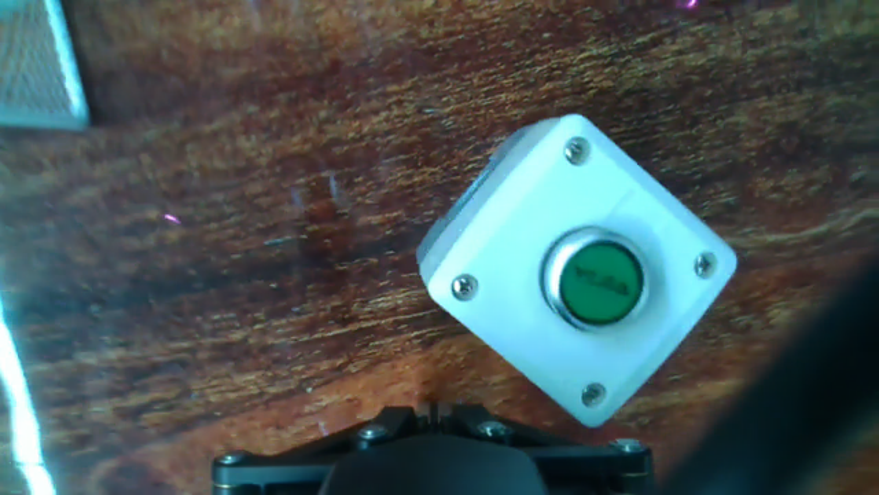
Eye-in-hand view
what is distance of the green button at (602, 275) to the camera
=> about 0.173 m
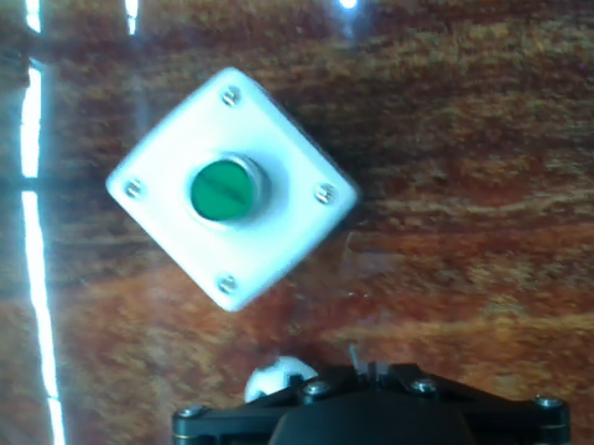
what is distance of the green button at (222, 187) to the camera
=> about 0.205 m
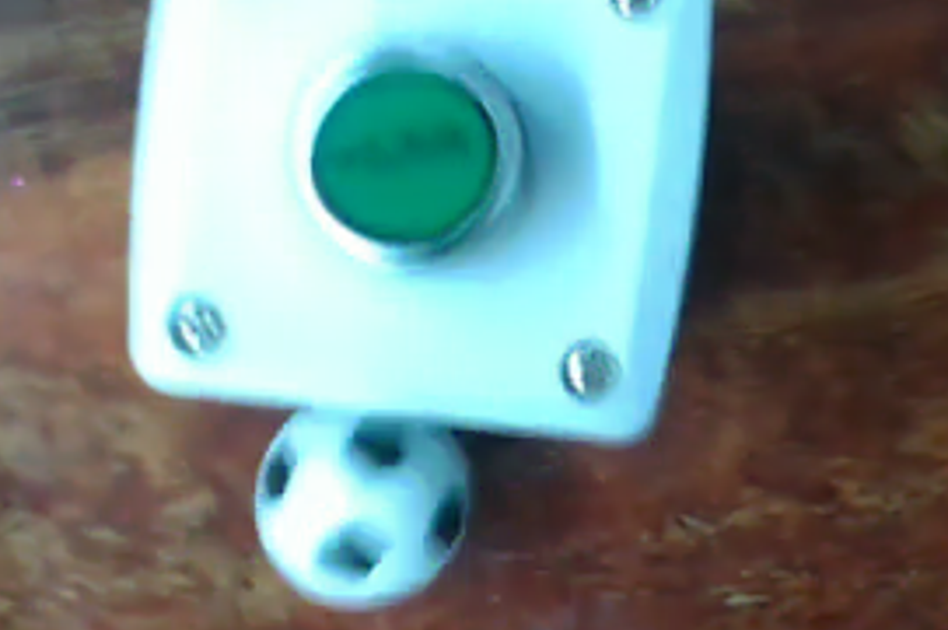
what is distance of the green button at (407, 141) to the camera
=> about 0.197 m
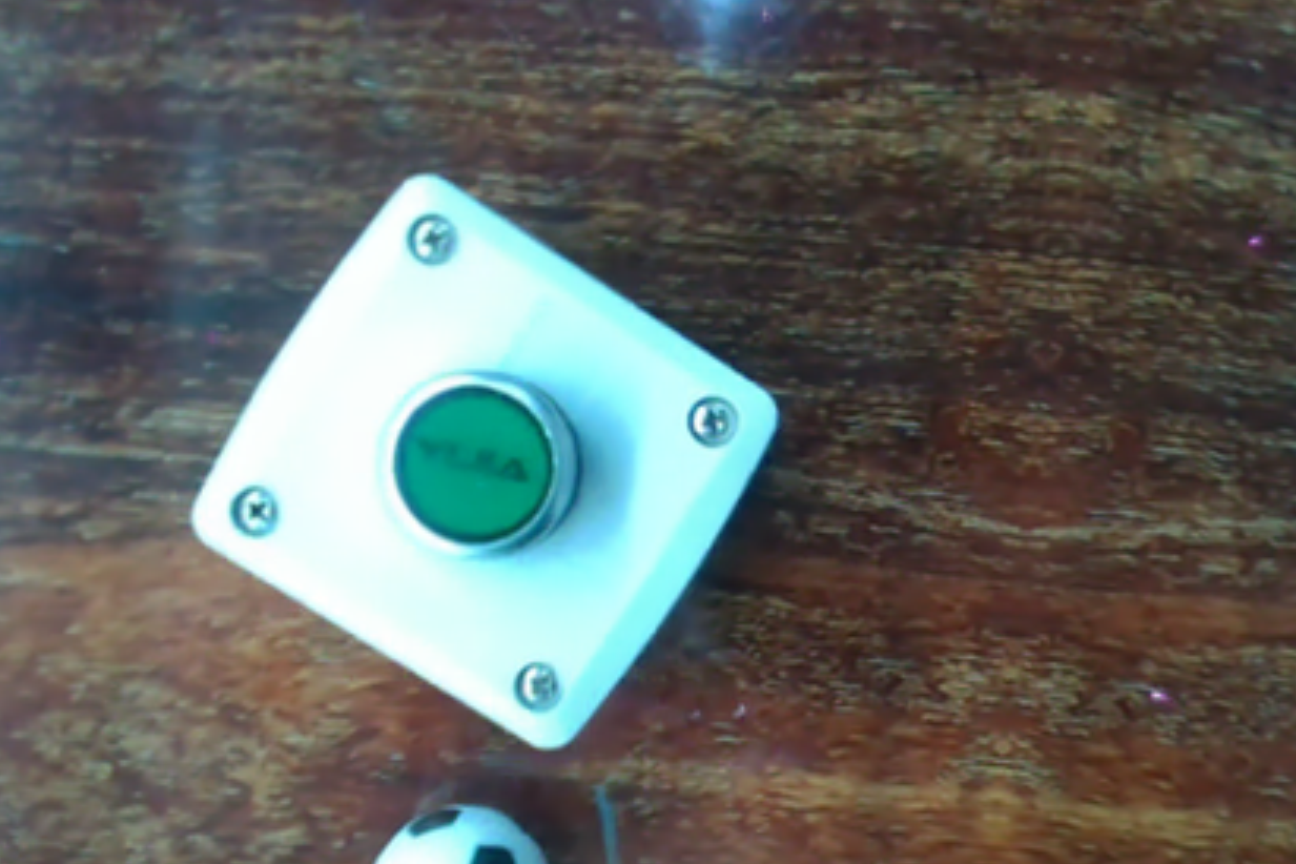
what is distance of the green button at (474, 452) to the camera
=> about 0.217 m
